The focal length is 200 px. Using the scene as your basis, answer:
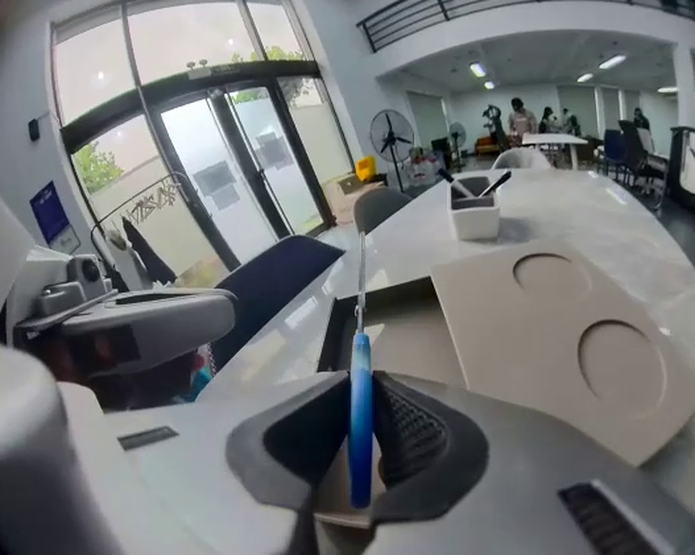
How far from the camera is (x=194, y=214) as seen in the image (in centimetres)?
179.8

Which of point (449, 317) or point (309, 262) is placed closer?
point (449, 317)

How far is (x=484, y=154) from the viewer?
15.244 feet

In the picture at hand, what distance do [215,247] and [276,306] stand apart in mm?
2098

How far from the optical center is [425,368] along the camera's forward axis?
0.18 meters

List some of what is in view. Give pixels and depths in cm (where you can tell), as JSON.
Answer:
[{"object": "box", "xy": [402, 346], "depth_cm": 21.2}, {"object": "blue handle", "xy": [360, 400]}]

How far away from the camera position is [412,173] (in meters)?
3.35

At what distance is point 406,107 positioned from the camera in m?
3.43

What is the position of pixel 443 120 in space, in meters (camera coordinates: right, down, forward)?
(2.862, -4.869, 4.758)

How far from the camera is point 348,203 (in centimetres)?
255.2

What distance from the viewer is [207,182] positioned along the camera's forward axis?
182.3 cm

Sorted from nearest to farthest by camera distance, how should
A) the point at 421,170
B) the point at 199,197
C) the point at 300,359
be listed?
the point at 300,359, the point at 199,197, the point at 421,170

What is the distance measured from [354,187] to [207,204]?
5.957 ft

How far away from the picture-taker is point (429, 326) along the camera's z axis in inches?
8.51

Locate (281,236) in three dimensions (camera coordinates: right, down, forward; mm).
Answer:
(-864, -530, 2536)

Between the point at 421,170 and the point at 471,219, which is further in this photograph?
the point at 421,170

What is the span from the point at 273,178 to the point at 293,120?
86.8cm

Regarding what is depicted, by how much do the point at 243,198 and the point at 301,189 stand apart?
2.630 ft
